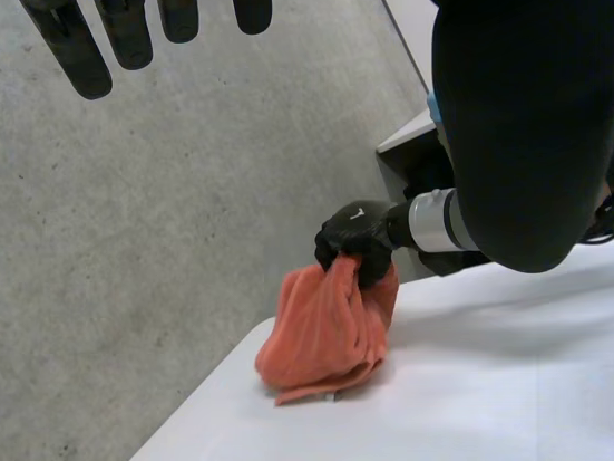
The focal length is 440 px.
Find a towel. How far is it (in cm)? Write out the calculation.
Position in the image: (327, 344)
Edges: (314, 394), (339, 256)
Size in pixels = sqrt((339 - 314)^2 + (394 - 256)^2) = 140 px
True size: about 17.4 cm
Depth = focal length * true size / size in pixels = 440 * 17.4 / 140 = 54.7 cm
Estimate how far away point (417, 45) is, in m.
2.39
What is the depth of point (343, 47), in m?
1.83
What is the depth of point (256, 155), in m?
1.12
